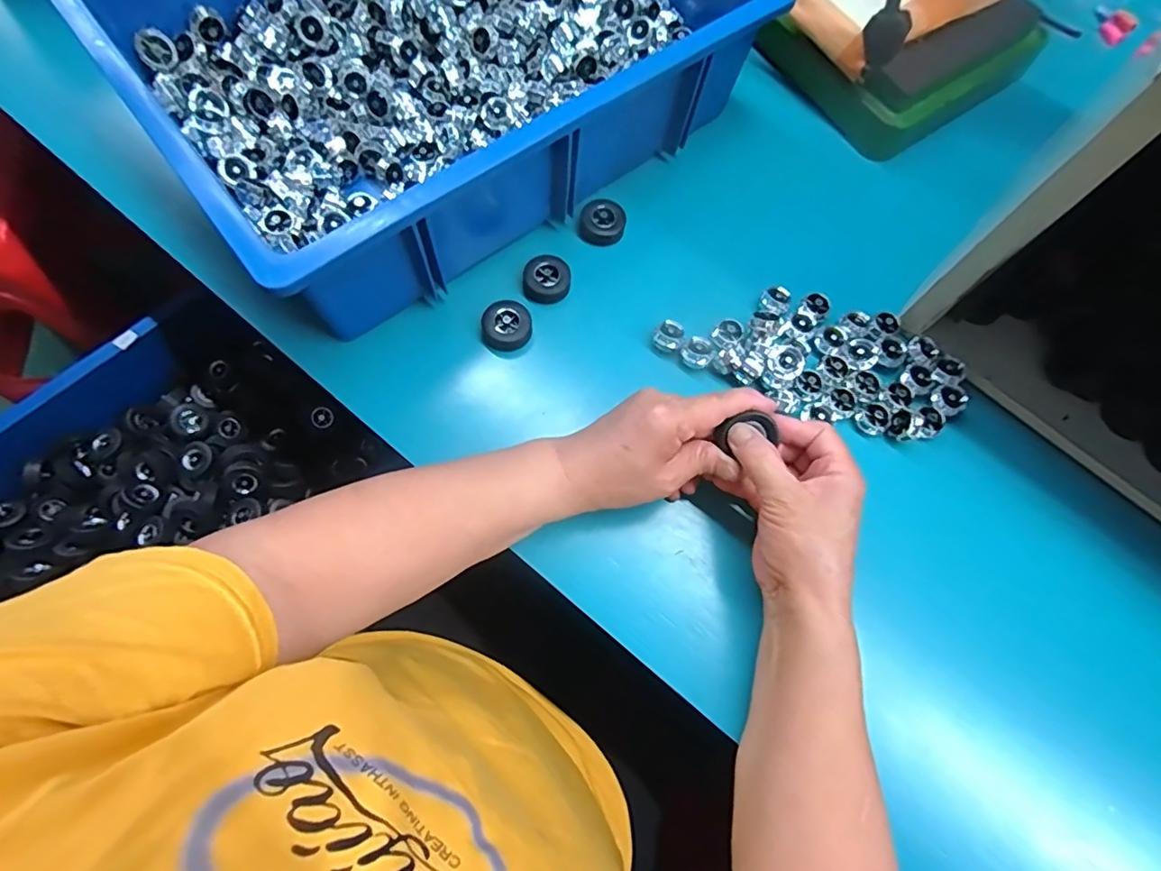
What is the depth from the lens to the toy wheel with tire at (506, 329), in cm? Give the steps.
Edge pixels: (505, 299), (505, 353)
Actual span across the view ≈ 4.0 cm
Span in pixels = 353 − 299 = 54 px
Focal length ≈ 550 px
Distance = focal length × actual span / span in pixels = 550 × 4.0 / 54 = 40.7 cm
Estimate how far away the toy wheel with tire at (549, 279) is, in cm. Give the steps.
Edge pixels: (546, 254), (546, 304)
Actual span across the view ≈ 3.9 cm
Span in pixels = 304 − 254 = 50 px
Distance = focal length × actual span / span in pixels = 550 × 3.9 / 50 = 42.9 cm
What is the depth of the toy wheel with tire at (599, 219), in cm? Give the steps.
Edge pixels: (578, 222), (626, 222)
Actual span across the view ≈ 4.0 cm
Span in pixels = 626 − 578 = 48 px
Distance = focal length × actual span / span in pixels = 550 × 4.0 / 48 = 45.8 cm
